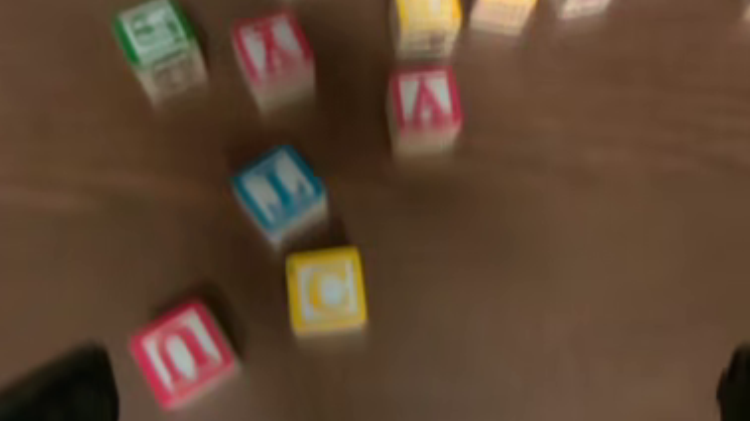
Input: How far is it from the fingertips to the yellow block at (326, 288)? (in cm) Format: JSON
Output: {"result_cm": 17.3}
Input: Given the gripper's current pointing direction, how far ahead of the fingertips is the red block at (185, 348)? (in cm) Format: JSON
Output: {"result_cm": 11.9}
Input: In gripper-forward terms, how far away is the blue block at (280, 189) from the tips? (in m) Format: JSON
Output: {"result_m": 0.168}
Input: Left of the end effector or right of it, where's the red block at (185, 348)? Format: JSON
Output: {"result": "left"}
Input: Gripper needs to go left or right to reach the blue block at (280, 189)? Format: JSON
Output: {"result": "left"}
